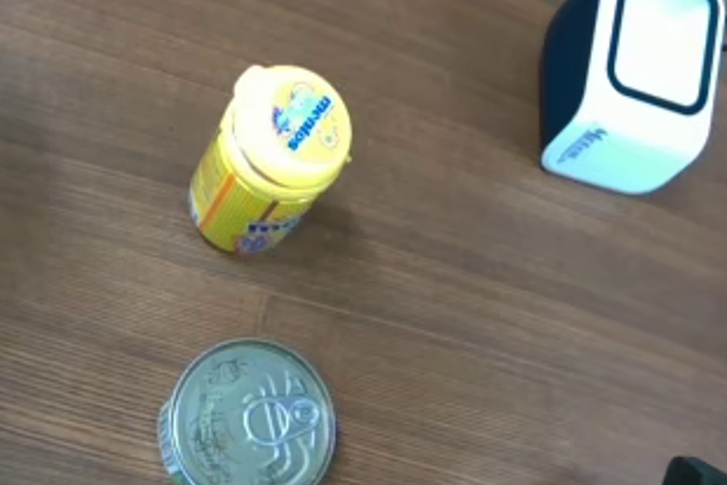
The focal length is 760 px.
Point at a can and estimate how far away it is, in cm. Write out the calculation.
Pixel: (277, 155)
Edges: (216, 136), (326, 189)
Apparent size = sqrt((326 - 216)^2 + (189 - 136)^2) = 122 px
Actual size: about 5.2 cm
Depth = focal length * actual size / apparent size = 760 * 5.2 / 122 = 32.4 cm
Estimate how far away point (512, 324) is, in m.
0.43
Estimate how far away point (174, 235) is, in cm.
38.9
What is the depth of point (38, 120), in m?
0.39
